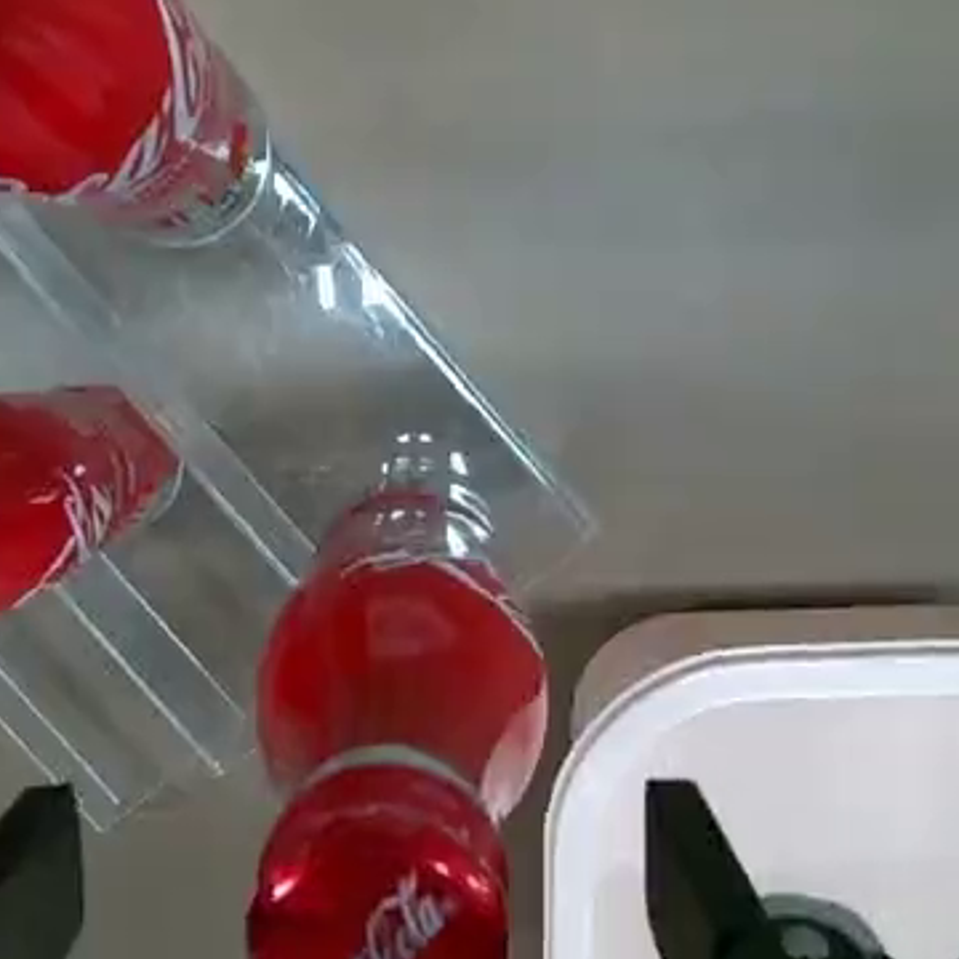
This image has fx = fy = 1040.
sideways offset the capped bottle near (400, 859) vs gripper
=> Right 0.006 metres.
